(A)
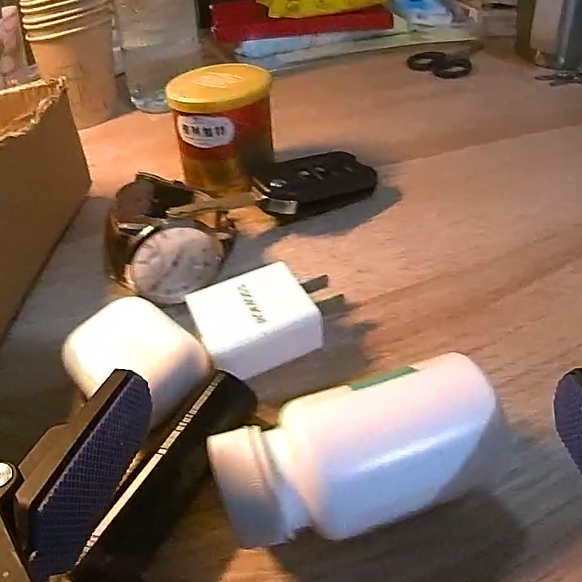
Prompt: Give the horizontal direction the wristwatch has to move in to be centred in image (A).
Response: Right

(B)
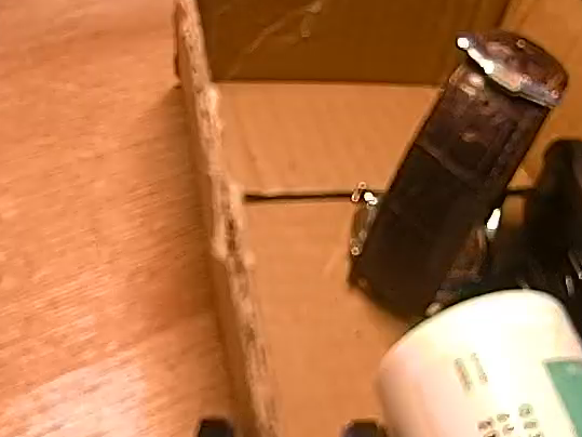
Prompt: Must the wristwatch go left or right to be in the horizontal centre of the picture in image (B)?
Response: Left

